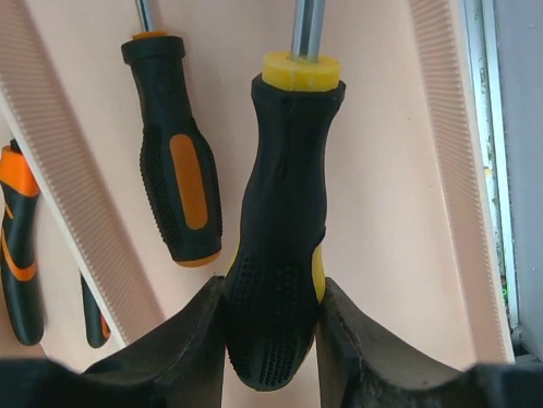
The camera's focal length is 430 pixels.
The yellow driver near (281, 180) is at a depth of 4.2 inches.
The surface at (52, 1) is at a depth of 7.0 inches.
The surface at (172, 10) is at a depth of 7.1 inches.
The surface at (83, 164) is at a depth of 7.5 inches.
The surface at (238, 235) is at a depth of 8.2 inches.
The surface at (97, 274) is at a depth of 6.9 inches.
